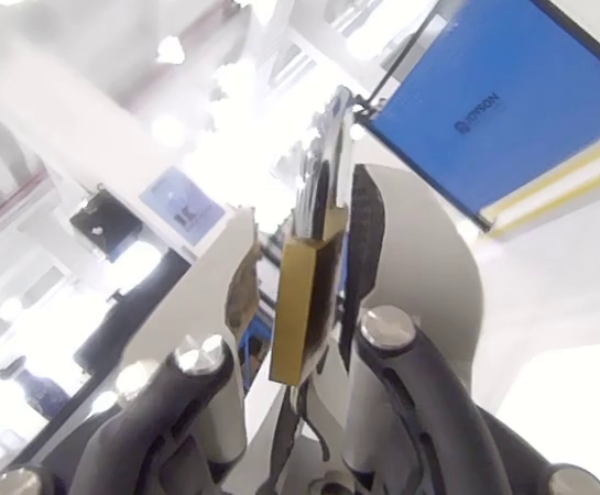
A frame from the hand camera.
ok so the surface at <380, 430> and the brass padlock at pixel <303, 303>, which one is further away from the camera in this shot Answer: The brass padlock at pixel <303, 303> is the more distant one.
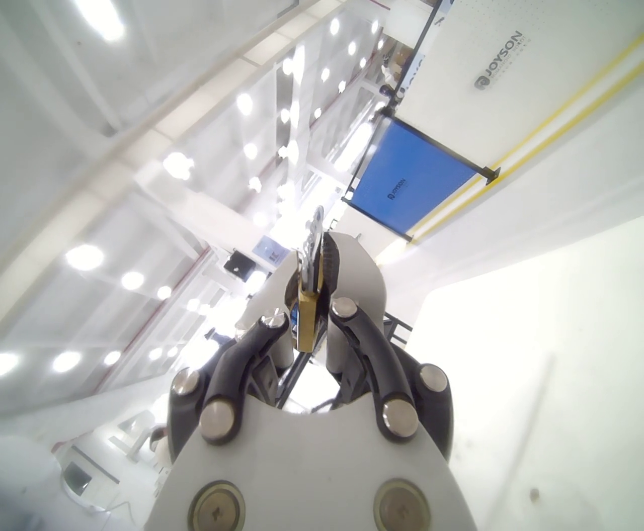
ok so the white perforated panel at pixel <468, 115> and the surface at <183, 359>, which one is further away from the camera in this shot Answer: The surface at <183, 359> is the more distant one.
